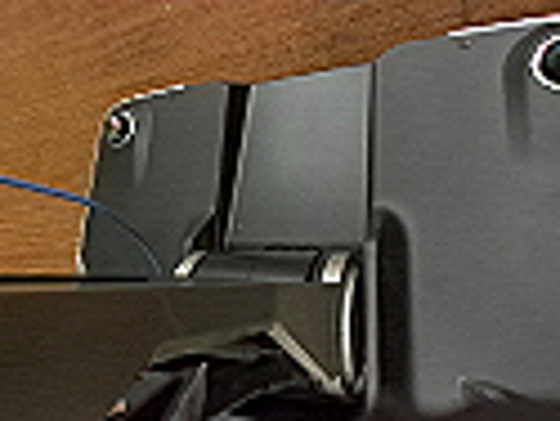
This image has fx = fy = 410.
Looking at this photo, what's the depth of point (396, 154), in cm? 41.6
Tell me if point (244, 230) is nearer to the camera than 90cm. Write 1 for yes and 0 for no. 1
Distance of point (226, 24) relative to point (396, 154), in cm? 57.7
